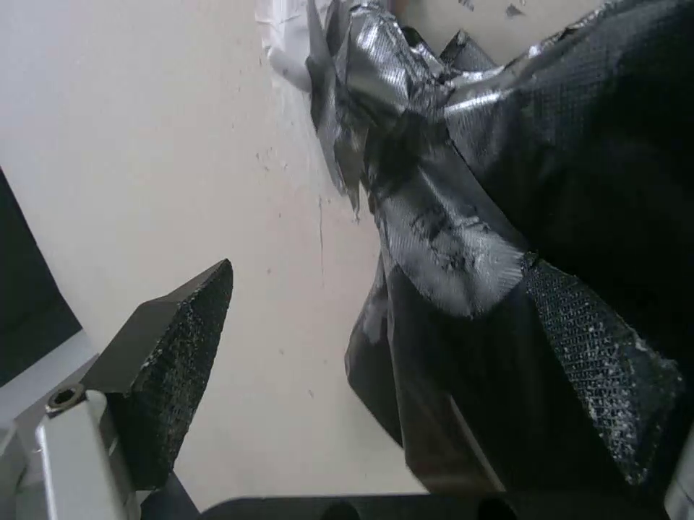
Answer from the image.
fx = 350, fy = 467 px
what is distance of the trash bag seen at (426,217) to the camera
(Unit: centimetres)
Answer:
~13.4 centimetres.
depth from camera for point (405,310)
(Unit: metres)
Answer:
~0.149 metres.
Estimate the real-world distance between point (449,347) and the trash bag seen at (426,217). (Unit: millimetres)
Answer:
~40 millimetres.
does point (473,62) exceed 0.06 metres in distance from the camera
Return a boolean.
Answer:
True
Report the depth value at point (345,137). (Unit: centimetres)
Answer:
~13.3 centimetres.
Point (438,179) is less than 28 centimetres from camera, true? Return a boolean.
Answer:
True
